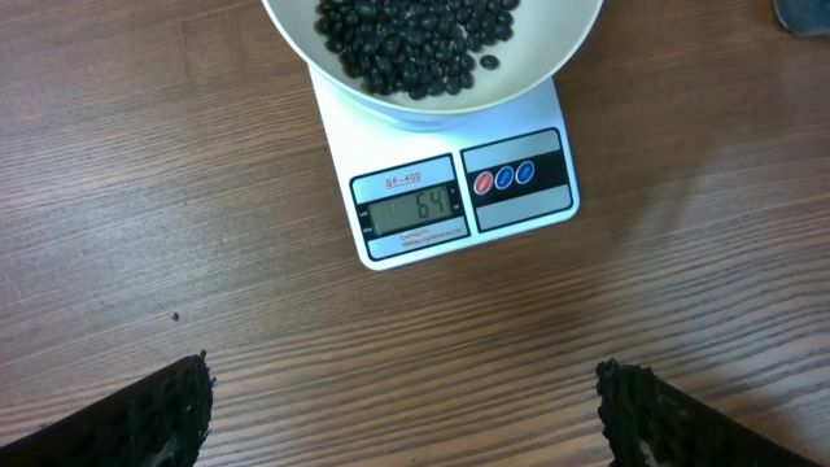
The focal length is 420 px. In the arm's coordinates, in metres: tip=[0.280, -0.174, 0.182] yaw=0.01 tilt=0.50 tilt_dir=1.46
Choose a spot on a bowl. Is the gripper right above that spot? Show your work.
Bowl: pixel (554, 21)
Going straight down, the gripper lands at: (396, 294)
Offset right in the picture ≈ 0.081 m
Offset up in the picture ≈ 0.151 m
Picture right, in the arm's axes = (cos(yaw), sin(yaw)) = (cos(0.01), sin(0.01)) = (1.000, 0.010)
Picture up, in the arm's axes = (-sin(yaw), cos(yaw)) = (-0.010, 1.000)
Move = offset right × picture right + offset up × picture up = 0.081 × (1.000, 0.010) + 0.151 × (-0.010, 1.000) = (0.079, 0.152) m
New position = tip + move = (0.280, -0.174) + (0.079, 0.152) = (0.359, -0.022) m
Distance to move = √(0.079² + 0.152²) = 0.171 m
Lined up (within 0.02 m)? 0.171 ≥ 0.02, so no
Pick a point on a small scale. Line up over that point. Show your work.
Small scale: pixel (448, 188)
Going straight down, the gripper lands at: (396, 294)
Offset right in the picture ≈ 0.032 m
Offset up in the picture ≈ 0.070 m
Picture right, in the arm's axes = (cos(yaw), sin(yaw)) = (cos(0.01), sin(0.01)) = (1.000, 0.010)
Picture up, in the arm's axes = (-sin(yaw), cos(yaw)) = (-0.010, 1.000)
Move = offset right × picture right + offset up × picture up = 0.032 × (1.000, 0.010) + 0.070 × (-0.010, 1.000) = (0.031, 0.070) m
New position = tip + move = (0.280, -0.174) + (0.031, 0.070) = (0.311, -0.104) m
Distance to move = √(0.031² + 0.070²) = 0.077 m
Lined up before moving (within 0.02 m)? 0.077 ≥ 0.02, so no
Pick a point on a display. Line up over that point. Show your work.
Display: pixel (422, 206)
Going straight down, the gripper lands at: (396, 294)
Offset right in the picture ≈ 0.016 m
Offset up in the picture ≈ 0.058 m
Picture right, in the arm's axes = (cos(yaw), sin(yaw)) = (cos(0.01), sin(0.01)) = (1.000, 0.010)
Picture up, in the arm's axes = (-sin(yaw), cos(yaw)) = (-0.010, 1.000)
Move = offset right × picture right + offset up × picture up = 0.016 × (1.000, 0.010) + 0.058 × (-0.010, 1.000) = (0.015, 0.058) m
New position = tip + move = (0.280, -0.174) + (0.015, 0.058) = (0.295, -0.116) m
Distance to move = √(0.015² + 0.058²) = 0.060 m
Lined up before moving (within 0.02 m)? 0.060 ≥ 0.02, so no
